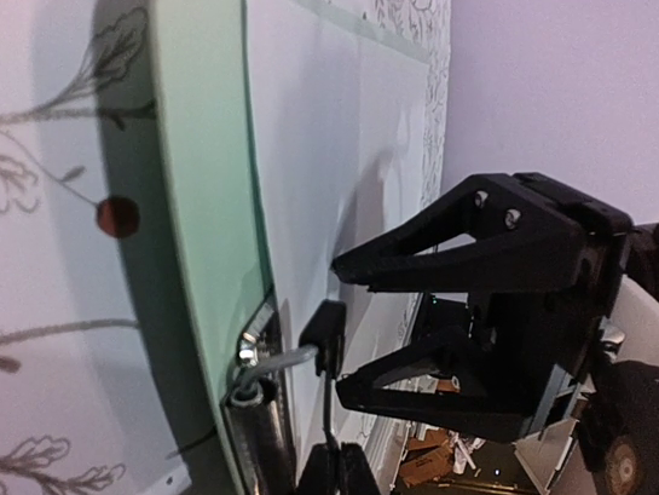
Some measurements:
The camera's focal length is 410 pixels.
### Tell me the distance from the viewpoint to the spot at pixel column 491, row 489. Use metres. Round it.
2.98

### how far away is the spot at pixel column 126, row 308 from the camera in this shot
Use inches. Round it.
2

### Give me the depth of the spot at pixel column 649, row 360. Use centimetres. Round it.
11

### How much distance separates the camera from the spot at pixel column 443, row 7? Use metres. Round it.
0.44

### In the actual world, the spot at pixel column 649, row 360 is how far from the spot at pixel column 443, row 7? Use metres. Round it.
0.47

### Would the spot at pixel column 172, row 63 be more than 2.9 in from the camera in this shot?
No.

